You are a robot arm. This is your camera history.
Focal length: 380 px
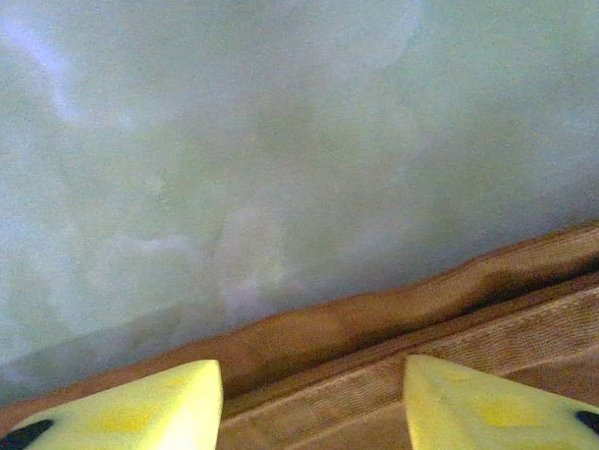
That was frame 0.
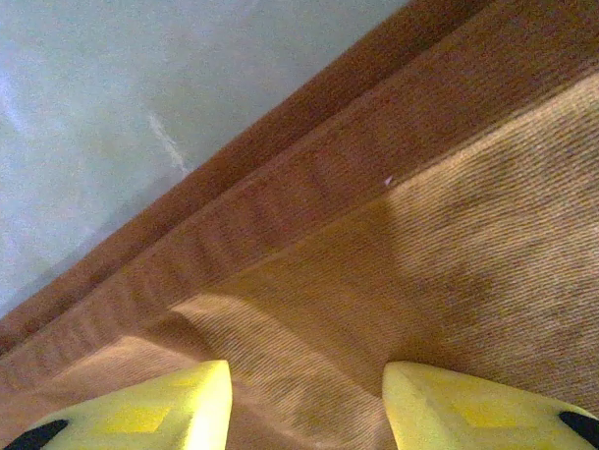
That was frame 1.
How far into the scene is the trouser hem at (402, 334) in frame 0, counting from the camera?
9.4 cm
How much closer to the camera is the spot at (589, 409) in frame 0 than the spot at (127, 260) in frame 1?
4.6 cm
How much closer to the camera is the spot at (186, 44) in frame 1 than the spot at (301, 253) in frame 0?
2.0 cm
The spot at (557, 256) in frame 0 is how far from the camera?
8.7 cm
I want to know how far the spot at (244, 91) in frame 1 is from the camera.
7.7 cm
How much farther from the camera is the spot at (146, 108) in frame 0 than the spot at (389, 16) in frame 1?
2.9 cm
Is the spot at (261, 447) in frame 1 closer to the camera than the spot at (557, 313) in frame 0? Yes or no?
No
